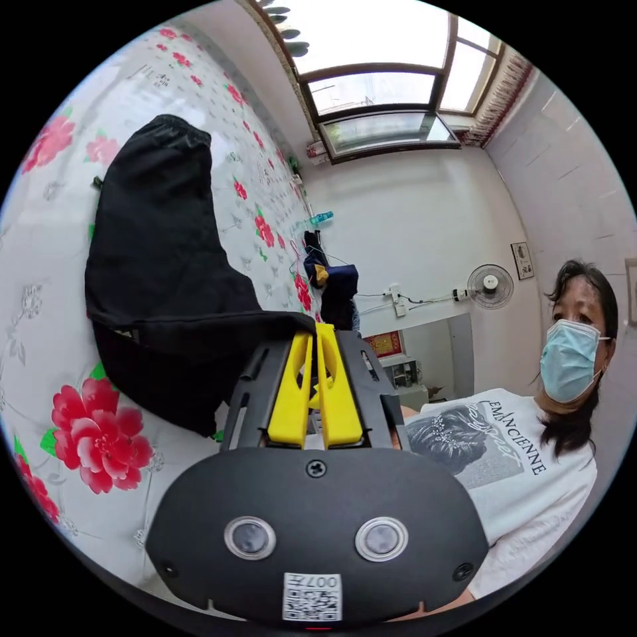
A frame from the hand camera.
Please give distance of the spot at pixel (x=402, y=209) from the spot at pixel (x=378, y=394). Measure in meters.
1.71 m
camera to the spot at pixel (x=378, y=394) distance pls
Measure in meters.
0.08 m
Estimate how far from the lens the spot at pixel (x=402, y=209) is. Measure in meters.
1.30 m
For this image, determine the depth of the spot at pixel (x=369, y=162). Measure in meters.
1.25 m
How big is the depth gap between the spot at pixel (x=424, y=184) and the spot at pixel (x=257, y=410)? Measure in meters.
1.11 m
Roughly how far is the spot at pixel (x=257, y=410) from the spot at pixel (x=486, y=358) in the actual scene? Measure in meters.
1.99 m
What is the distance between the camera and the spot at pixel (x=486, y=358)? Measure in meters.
1.29 m
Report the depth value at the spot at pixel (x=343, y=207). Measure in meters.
1.42 m
